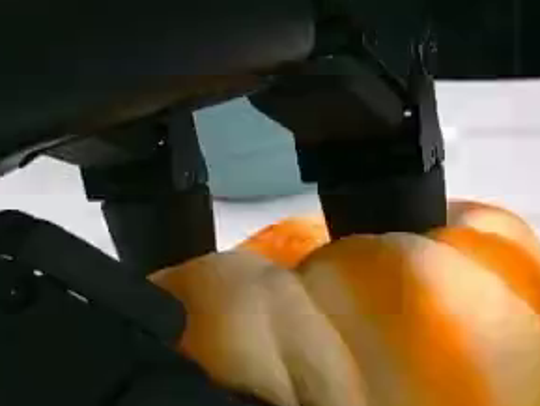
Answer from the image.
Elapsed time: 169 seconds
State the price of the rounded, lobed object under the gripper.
Can't tell from the photo.
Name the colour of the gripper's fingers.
Black.
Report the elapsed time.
169 seconds.
If you measured straight from the spot at x=367, y=367 to the point at x=305, y=397 with a ruler, what would you get? Tell me briefly.
Best guess: 0.5 in.
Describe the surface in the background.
It is a pale, whitish surface with a dark area beyond it.
Out of the spot at x=367, y=367 and the point at x=490, y=60, which one is the farther away? Tell me briefly.
That's the point at x=490, y=60.
